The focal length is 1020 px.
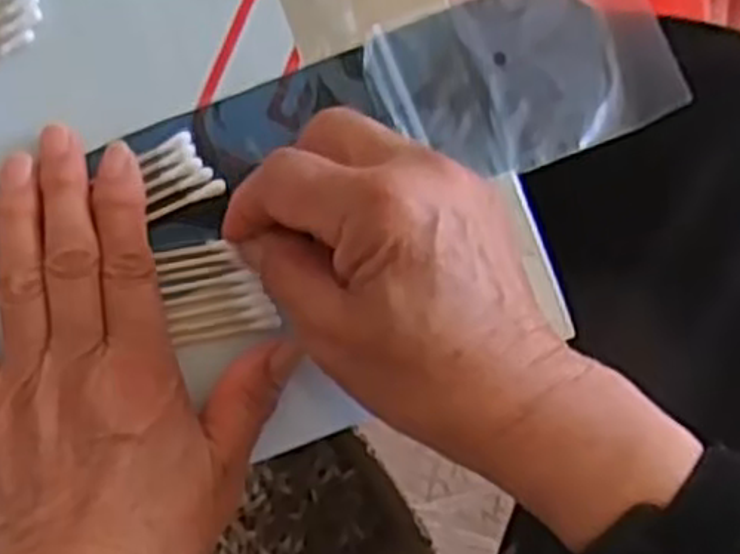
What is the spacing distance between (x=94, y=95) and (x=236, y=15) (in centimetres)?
5.8

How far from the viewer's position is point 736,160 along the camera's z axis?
1.265 ft

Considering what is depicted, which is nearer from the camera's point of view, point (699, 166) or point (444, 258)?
point (444, 258)

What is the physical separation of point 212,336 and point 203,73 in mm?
94

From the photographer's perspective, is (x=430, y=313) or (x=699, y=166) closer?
(x=430, y=313)

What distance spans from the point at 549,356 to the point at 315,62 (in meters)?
0.141

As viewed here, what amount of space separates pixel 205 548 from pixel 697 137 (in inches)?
8.84

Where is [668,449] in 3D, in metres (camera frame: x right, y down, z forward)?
(0.080, 0.048, 0.293)

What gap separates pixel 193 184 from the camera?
1.182 ft

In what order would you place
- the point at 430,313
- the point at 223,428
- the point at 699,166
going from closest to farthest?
the point at 430,313 < the point at 223,428 < the point at 699,166

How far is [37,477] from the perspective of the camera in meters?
0.311

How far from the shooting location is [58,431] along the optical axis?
0.316 metres

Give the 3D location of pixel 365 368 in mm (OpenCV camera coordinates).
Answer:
(-2, 27, 303)

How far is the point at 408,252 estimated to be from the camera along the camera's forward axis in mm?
295

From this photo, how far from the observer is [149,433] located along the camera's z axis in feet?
1.044

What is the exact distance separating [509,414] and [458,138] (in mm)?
124

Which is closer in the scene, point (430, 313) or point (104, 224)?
point (430, 313)

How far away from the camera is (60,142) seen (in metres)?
0.343

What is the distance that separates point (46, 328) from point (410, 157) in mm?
130

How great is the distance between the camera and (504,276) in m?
0.314

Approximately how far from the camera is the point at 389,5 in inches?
15.04

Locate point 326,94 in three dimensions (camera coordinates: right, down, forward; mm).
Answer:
(-17, -65, 375)

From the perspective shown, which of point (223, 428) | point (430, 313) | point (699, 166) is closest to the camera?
point (430, 313)
